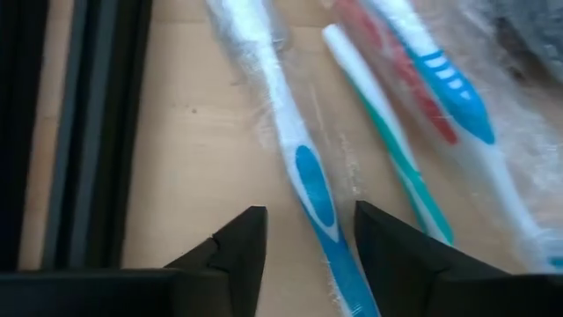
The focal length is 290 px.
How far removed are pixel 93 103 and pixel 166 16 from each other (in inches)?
2.15

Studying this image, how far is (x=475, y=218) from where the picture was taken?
0.361ft

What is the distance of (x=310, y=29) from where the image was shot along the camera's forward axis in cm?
12.5

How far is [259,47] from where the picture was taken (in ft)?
0.402

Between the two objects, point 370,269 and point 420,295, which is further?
point 370,269

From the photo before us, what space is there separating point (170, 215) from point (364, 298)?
0.097 meters

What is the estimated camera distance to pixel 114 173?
0.134m

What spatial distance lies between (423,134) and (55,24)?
0.610 feet

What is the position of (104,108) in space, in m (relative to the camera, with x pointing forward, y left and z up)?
(0.127, 0.081, 0.024)

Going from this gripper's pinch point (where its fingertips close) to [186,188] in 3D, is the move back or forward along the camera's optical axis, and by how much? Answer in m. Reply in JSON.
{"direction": "forward", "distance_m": 0.029}

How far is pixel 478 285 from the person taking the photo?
0.156ft

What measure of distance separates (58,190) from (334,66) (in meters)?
0.136

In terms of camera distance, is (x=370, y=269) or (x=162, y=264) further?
(x=162, y=264)

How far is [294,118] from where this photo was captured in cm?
12.1

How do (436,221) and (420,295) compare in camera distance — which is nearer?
(420,295)

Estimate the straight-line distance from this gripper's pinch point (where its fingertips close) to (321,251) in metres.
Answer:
0.026

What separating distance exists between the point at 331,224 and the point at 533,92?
90mm

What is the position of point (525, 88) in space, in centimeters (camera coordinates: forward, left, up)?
(10.4, -8.9, 2.7)

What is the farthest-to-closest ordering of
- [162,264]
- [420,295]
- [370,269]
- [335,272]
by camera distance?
1. [162,264]
2. [335,272]
3. [370,269]
4. [420,295]

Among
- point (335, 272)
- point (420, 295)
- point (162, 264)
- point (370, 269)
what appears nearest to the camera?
point (420, 295)

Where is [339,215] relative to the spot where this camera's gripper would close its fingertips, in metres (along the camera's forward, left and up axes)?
(0.012, -0.013, -0.004)

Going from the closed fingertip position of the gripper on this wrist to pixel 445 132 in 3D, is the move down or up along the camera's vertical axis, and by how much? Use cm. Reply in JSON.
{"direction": "up", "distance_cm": 3.0}

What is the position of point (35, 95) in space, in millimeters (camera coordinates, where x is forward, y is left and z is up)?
(144, 127, 34)

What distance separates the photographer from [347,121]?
12.1cm

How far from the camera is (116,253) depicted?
135mm

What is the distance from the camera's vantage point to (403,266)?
0.071 meters

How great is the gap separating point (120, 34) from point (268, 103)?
0.076 meters
